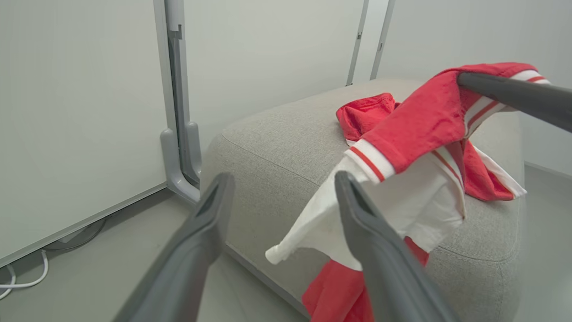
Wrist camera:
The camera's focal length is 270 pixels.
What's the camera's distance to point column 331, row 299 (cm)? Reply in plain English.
From where the picture was taken, point column 331, row 299 is about 31.7cm away.

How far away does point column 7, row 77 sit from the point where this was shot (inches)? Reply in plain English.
The camera sees point column 7, row 77 at a depth of 17.5in.

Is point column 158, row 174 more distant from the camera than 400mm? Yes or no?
yes

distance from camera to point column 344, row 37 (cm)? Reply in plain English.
The estimated depth of point column 344, row 37 from the camera is 132.5cm.

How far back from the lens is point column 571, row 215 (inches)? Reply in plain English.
Relative to the camera, point column 571, row 215 sits at a depth of 36.7in.

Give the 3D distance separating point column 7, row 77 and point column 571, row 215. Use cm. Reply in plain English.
The distance of point column 7, row 77 from point column 571, row 215 is about 165.6cm.

